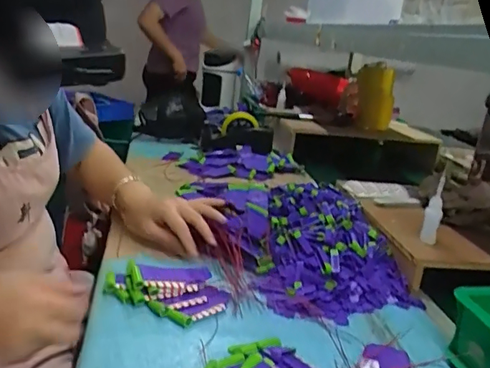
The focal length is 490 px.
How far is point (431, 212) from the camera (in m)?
0.677
